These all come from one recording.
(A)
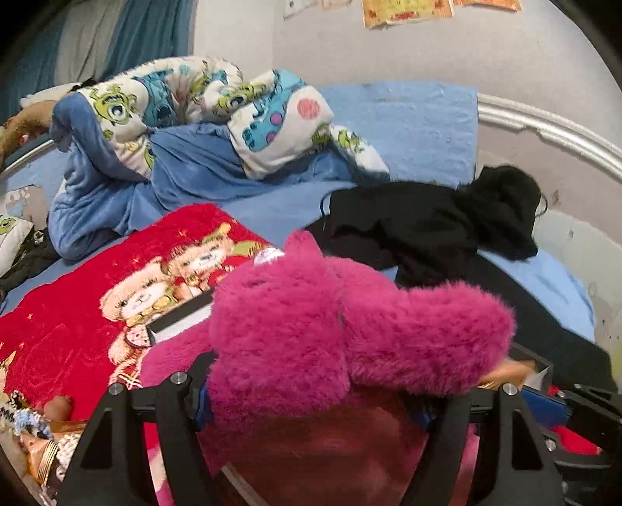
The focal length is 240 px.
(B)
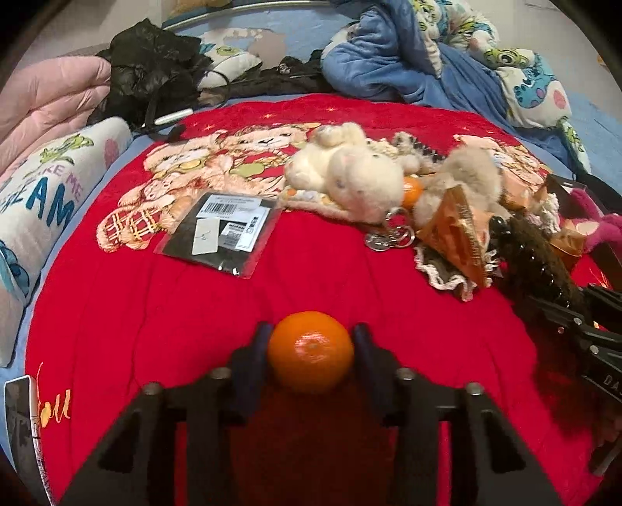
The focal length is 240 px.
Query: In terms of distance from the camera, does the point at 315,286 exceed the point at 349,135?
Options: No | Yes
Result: No
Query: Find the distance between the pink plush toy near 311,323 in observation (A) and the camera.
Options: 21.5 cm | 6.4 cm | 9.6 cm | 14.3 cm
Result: 6.4 cm
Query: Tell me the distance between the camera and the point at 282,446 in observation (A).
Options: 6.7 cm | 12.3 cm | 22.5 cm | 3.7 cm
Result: 6.7 cm
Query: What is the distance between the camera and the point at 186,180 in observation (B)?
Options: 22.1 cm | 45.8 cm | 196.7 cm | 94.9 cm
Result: 22.1 cm
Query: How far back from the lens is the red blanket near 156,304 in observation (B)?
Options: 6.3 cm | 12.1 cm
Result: 12.1 cm
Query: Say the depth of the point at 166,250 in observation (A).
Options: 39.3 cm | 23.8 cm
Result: 39.3 cm
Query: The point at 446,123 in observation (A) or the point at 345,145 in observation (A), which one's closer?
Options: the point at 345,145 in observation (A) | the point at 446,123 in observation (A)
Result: the point at 446,123 in observation (A)
